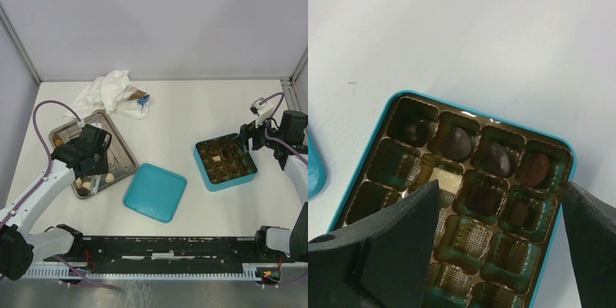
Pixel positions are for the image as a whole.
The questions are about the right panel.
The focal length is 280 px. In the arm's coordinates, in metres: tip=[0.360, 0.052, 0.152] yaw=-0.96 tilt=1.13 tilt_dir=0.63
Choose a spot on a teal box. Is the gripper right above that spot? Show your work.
Teal box: at (569, 154)
Where the gripper would land: (505, 200)
Error right in the picture: about 0.055 m
Error up in the picture: about 0.038 m
Picture right, in the arm's axes = (cos(yaw), sin(yaw)) = (cos(-0.96), sin(-0.96)) = (0.574, -0.819)
Picture up, in the arm's axes = (-sin(yaw), cos(yaw)) = (0.819, 0.574)
Move = error right * picture right + error up * picture up = 0.055 * (0.574, -0.819) + 0.038 * (0.819, 0.574) = (0.063, -0.023) m
Target = tip + move = (0.360, 0.052) + (0.063, -0.023) = (0.423, 0.029) m
Length of the move = sqrt(0.063^2 + (-0.023)^2) = 0.067 m
Lined up (within 0.02 m)? 0.067 >= 0.02, so no
